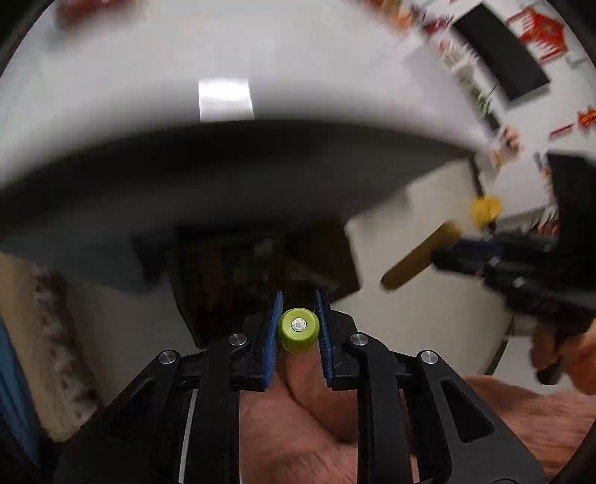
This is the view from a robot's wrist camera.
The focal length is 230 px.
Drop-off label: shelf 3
Prompt: is pixel (208, 381) behind pixel (374, 214) depth-wise
Response: Nope

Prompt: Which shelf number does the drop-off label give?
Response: The label gives shelf 3.

Prompt: Which one is more distant from the lens: pixel (154, 89) or pixel (335, 57)?
Response: pixel (335, 57)

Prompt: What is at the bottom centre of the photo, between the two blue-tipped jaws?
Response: It is a small, round, yellow-green object with a pale centre, seen end-on.

Prompt: Camera distance of the green cylinder near (299, 330)? In centimeters, please.
Response: 8.9

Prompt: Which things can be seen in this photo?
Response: In view are a black gripper, a round green object, a white surface with a curved edge, a dark rectangular patch on the floor, bare skin, a second black device held in a hand, and assorted items in the background.

Prompt: Pick the farther one: pixel (137, 362) or pixel (285, 55).
Response: pixel (137, 362)

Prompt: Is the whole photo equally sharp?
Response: No, the gripper near the bottom is fairly sharp, while much of the rest is blurred.

